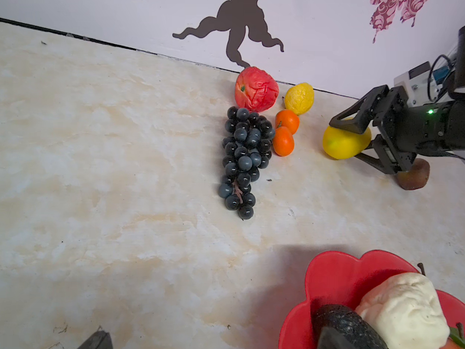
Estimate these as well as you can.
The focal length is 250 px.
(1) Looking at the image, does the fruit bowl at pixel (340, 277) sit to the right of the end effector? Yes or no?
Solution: Yes.
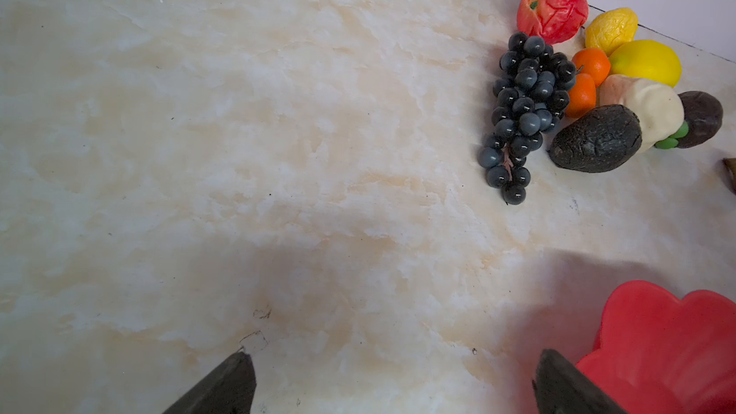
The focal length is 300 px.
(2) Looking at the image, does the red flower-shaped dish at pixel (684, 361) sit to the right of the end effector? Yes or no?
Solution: Yes.
